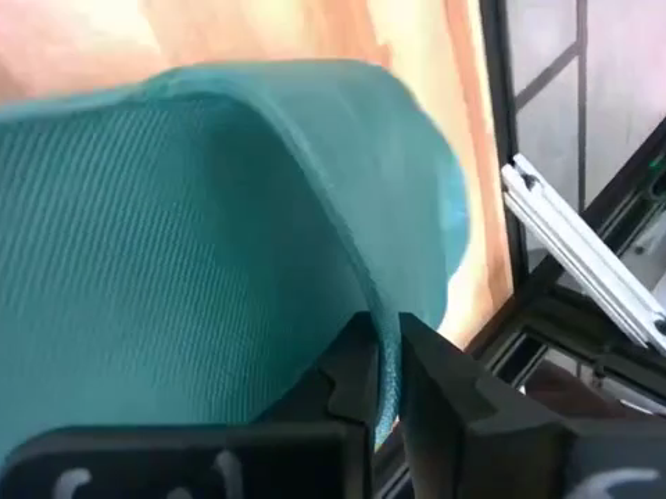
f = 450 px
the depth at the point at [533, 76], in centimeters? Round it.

It's 26 centimeters away.

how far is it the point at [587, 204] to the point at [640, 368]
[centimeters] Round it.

Roughly 15 centimeters in a straight line.

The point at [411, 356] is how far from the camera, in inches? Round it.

That's 3 inches.

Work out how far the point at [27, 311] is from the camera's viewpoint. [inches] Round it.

Close to 4 inches.

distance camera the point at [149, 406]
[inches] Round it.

5 inches.

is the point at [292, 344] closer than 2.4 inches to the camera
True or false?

False.

